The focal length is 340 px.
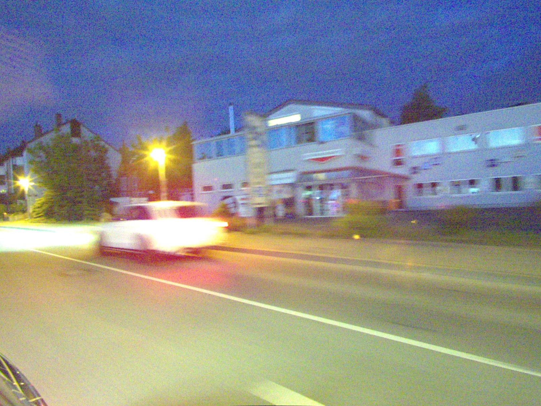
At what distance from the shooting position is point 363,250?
895cm

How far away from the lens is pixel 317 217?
961 inches

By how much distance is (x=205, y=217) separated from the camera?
7897 mm

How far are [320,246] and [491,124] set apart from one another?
2006 cm

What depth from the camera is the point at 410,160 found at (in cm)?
2605

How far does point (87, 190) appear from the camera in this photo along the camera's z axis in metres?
26.4

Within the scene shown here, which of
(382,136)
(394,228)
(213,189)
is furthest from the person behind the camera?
(213,189)

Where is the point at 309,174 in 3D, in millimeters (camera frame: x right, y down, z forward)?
(2822, -1998, 24455)

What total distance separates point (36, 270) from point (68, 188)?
24.5 m

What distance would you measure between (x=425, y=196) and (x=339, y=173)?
766 cm

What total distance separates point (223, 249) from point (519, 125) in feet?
77.2

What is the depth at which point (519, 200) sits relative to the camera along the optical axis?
73.4ft

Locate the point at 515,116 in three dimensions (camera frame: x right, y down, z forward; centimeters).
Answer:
(1645, -566, 2239)

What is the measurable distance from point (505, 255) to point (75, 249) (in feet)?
44.6

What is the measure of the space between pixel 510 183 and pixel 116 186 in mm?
38332

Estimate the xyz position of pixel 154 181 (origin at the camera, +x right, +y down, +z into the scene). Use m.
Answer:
(-14.67, -2.58, 42.96)

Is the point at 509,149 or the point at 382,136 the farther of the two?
the point at 382,136

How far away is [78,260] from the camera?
9.91 meters

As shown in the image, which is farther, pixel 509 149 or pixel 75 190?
pixel 75 190

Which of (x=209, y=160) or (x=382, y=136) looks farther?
(x=209, y=160)

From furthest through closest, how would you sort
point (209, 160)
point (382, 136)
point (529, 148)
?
point (209, 160)
point (382, 136)
point (529, 148)

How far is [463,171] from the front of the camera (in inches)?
949

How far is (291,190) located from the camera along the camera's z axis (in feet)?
82.7
